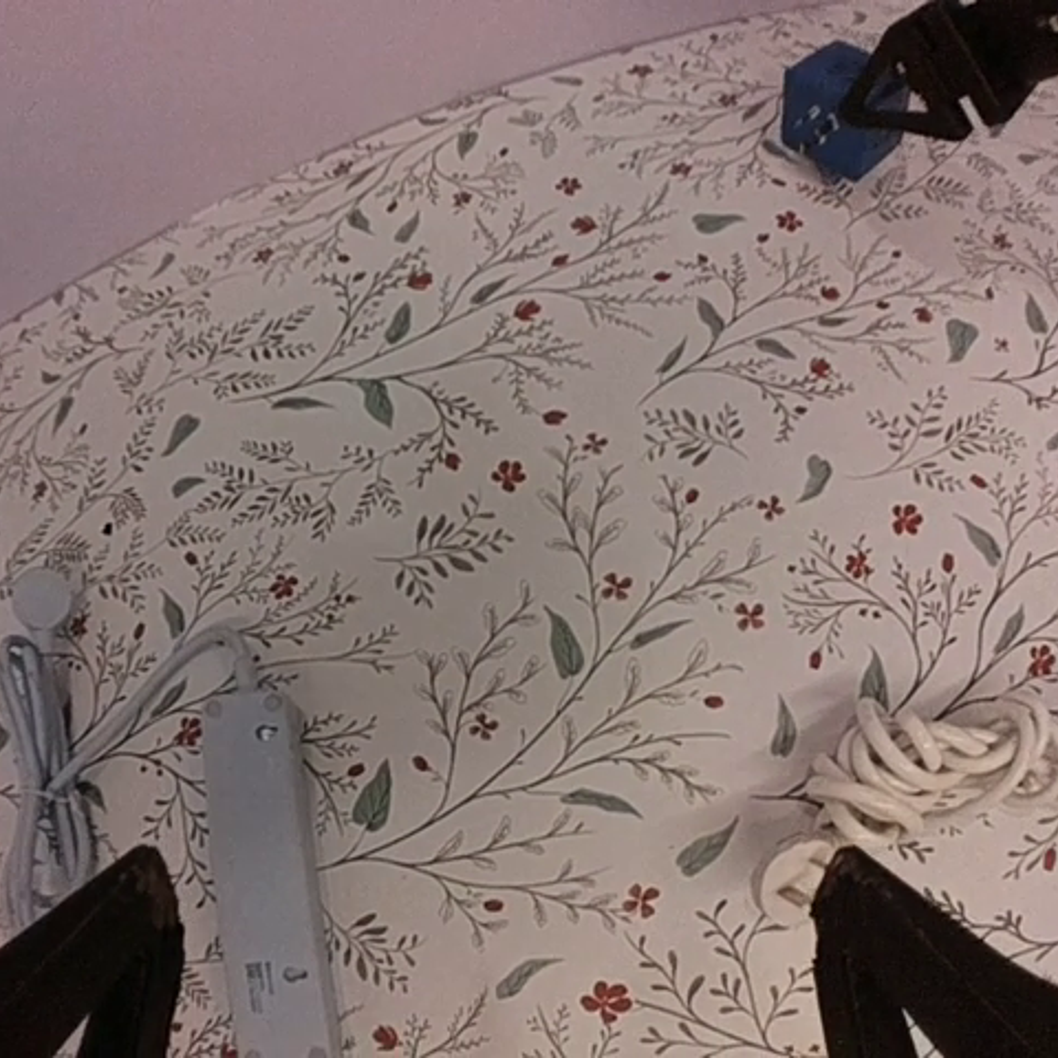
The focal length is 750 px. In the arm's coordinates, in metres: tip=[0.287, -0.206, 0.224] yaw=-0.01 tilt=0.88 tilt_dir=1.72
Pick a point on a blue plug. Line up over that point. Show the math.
Blue plug: at (821, 78)
Going straight down, the gripper lands at: (591, 866)
Offset right in the image ≈ 0.163 m
Offset up in the image ≈ 0.392 m
Image right, in the arm's axes = (cos(yaw), sin(yaw)) = (cos(-0.01), sin(-0.01)) = (1.000, -0.010)
Image up, in the arm's axes = (-sin(yaw), cos(yaw)) = (0.010, 1.000)
Move = offset right · image right + offset up · image up = 0.163 · (1.000, -0.010) + 0.392 · (0.010, 1.000) = (0.167, 0.390) m
Goal = tip + move = (0.287, -0.206) + (0.167, 0.390) = (0.454, 0.184) m
Distance to move = √(0.167² + 0.390²) = 0.424 m
Lined up before the move (within 0.02 m)? 0.424 ≥ 0.02, so no
